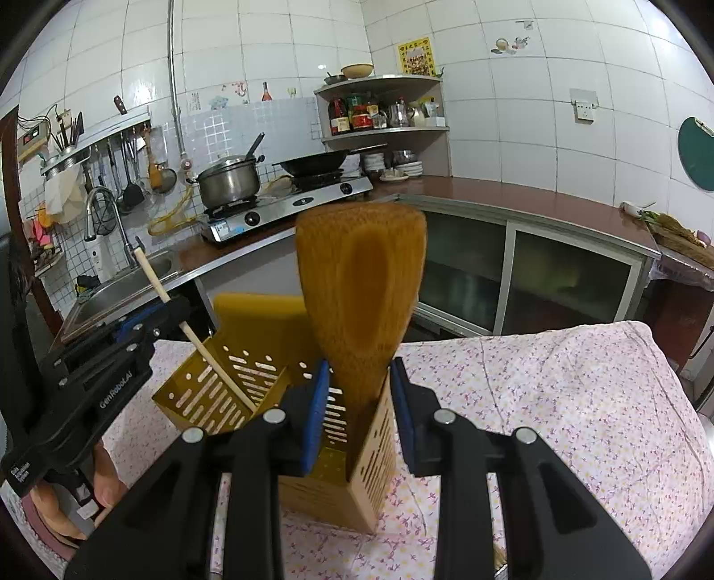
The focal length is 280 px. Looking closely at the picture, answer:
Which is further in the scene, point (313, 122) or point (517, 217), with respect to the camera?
point (313, 122)

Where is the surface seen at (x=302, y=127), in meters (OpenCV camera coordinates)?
(-0.318, -0.947, 1.350)

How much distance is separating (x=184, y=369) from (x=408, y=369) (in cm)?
23.6

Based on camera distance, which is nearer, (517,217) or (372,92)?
(517,217)

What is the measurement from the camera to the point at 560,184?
1025 mm

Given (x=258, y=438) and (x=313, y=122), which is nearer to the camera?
(x=258, y=438)

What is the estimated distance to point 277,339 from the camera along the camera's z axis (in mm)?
171

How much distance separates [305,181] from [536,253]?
0.981m

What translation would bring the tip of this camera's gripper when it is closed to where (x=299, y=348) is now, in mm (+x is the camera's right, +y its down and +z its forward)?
(-38, -2, 39)

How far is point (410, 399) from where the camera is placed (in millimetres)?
87

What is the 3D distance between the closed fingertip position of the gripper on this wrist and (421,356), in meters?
0.211

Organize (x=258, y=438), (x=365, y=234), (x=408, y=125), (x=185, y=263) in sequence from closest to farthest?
(x=258, y=438) → (x=365, y=234) → (x=185, y=263) → (x=408, y=125)

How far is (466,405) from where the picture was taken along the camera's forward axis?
250mm

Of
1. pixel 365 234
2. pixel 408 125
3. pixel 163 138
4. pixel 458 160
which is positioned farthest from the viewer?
pixel 458 160

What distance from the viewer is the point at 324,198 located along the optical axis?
1.020 meters

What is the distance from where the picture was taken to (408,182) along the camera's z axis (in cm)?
143.2

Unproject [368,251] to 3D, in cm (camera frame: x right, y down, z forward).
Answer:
(0.3, -1.3, 8.7)

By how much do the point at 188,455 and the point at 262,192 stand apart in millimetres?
1356

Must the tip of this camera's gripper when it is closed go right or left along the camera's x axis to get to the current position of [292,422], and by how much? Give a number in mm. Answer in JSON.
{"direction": "left", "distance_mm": 22}

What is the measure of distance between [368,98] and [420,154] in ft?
1.620

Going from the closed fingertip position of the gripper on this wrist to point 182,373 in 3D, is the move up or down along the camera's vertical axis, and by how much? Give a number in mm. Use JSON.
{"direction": "down", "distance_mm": 24}

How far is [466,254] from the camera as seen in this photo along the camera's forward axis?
110.0 centimetres

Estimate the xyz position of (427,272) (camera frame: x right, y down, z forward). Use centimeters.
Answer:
(34.2, -10.2, 132.4)

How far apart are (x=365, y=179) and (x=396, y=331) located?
3.801ft

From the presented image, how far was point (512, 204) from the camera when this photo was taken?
0.870m

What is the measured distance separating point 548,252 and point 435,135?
41.62 inches

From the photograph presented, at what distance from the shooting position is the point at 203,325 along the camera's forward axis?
1041 millimetres
